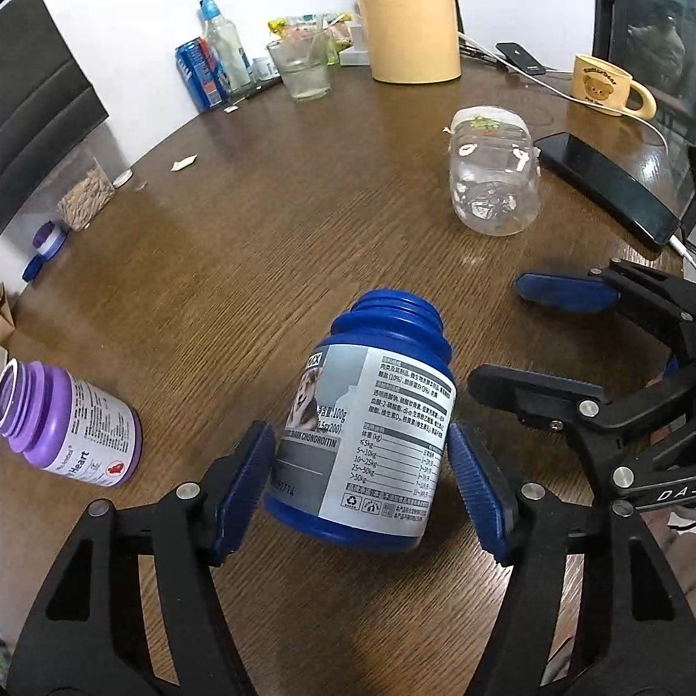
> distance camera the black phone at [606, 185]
7.9 inches
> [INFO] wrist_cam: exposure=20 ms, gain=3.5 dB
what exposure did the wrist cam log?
The log line gives an exposure of 20 ms.
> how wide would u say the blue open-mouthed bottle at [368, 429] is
2.2 inches
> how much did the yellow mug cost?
Can't tell the mug's price from a photo.
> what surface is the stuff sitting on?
A brown wood-grain table.
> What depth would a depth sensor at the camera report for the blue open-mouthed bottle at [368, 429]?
4.0 inches
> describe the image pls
Black gripper fingers with blue pads sit either side of an open labelled bottle on a wooden table, with another gripper at the right and a purple bottle, a clear jar, a phone and a mug around.
